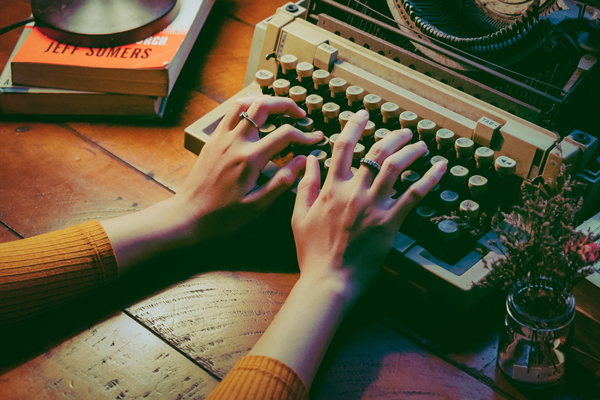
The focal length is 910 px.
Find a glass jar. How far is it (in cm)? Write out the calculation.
Position in the image: (536, 333)
Edges: (527, 385), (545, 277)
Size in the image = sqrt((545 - 527)**2 + (385 - 277)**2) = 109 px
True size ~ 8.7 cm
Distance from the camera = focal length * true size / size in the image = 910 * 8.7 / 109 = 72.6 cm
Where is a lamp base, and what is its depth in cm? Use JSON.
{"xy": [106, 6], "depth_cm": 101.2}
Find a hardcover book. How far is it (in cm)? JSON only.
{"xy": [140, 55], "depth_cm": 98.6}
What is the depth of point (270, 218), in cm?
88.5
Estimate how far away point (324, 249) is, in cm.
77.6
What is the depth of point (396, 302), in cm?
81.6
